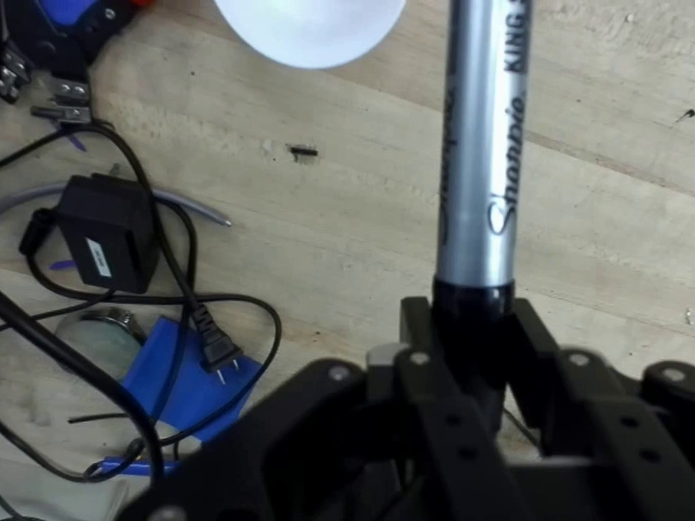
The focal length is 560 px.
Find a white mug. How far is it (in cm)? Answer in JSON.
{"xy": [310, 33], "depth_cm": 20.9}
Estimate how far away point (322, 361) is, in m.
0.123
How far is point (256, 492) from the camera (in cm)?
8.8
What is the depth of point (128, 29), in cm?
28.2
